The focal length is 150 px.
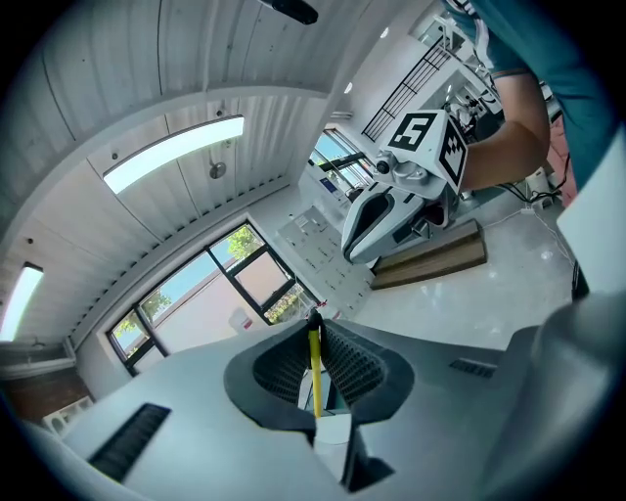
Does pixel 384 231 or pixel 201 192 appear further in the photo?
pixel 201 192

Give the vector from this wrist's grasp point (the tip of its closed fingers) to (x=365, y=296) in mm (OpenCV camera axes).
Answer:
(926, 798, 2270)

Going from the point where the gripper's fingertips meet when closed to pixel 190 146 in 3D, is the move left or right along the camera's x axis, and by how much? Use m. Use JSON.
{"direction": "left", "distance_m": 0.939}

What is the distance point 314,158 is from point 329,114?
2706 mm

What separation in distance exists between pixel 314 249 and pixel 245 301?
60.14 inches

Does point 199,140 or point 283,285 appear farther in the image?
point 283,285

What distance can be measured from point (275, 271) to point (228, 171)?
1.878m

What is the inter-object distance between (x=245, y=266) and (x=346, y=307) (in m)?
1.892

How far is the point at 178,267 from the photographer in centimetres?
202.2

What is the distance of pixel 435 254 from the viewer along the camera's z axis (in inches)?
66.07

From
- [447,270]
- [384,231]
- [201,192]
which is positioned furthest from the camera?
[201,192]

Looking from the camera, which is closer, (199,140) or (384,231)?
(384,231)

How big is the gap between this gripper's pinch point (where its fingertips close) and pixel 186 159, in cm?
201.5

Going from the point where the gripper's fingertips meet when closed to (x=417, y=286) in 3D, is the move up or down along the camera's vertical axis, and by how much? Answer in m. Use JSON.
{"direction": "down", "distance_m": 0.468}

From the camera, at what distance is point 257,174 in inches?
93.94

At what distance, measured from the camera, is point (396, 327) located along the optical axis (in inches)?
56.99

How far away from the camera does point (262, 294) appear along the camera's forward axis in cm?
252.6

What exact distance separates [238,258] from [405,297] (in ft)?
9.052

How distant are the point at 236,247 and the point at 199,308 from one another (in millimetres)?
1274

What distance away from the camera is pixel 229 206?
7.744 ft

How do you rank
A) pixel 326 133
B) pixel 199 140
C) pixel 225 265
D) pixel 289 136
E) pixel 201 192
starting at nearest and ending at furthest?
pixel 199 140 → pixel 201 192 → pixel 289 136 → pixel 225 265 → pixel 326 133

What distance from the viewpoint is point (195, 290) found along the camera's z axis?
6.833 feet

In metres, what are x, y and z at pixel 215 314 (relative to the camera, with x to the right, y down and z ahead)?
(-1.597, 1.128, 2.101)

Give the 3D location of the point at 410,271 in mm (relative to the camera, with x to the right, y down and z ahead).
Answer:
(1453, 352, 1909)

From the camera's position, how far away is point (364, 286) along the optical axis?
2448 millimetres

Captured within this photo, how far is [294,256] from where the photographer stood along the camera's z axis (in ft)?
7.622

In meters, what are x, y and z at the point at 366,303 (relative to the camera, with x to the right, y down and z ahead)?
(0.928, 0.946, 2.300)
